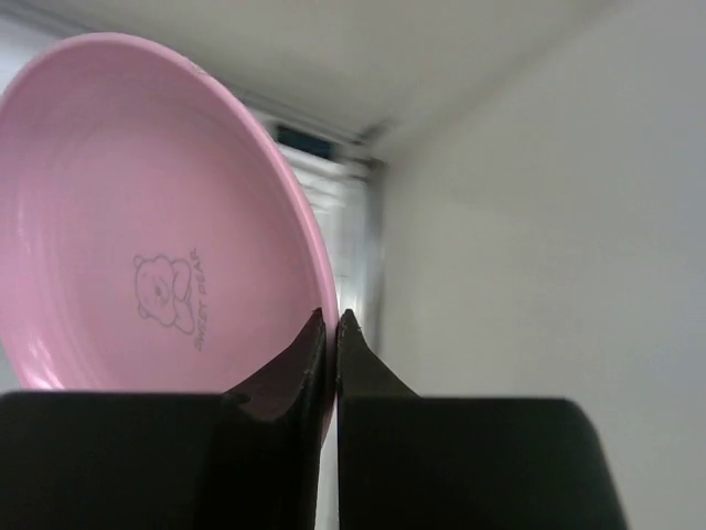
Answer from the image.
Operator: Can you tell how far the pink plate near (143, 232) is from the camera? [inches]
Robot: It's about 7.6 in away.
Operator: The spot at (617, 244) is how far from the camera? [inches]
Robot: About 14.8 in from the camera.
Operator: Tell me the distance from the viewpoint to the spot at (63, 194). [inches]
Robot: 8.0 in.
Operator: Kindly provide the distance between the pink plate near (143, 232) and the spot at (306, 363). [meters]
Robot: Approximately 0.134 m.
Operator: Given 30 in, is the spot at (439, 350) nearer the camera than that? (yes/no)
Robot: Yes.
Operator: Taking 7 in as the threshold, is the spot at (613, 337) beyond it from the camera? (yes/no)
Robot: Yes.
